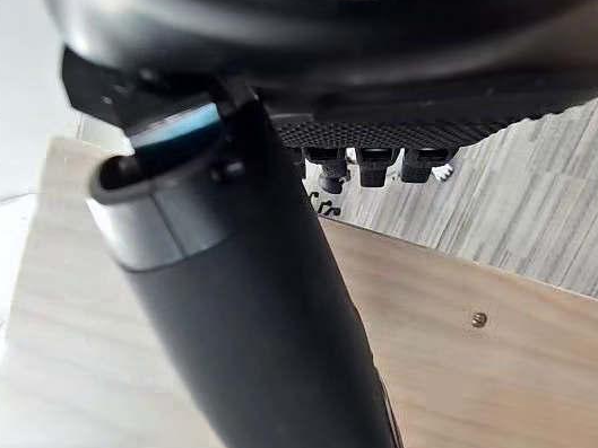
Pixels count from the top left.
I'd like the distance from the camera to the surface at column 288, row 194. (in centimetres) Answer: 6.2
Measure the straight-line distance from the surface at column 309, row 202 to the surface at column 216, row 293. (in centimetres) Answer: 2.5
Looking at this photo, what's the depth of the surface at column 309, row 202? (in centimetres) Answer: 6.9
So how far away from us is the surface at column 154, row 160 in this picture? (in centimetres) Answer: 5.7
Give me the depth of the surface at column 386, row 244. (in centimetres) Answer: 14.8
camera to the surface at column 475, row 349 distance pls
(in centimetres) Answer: 15.4
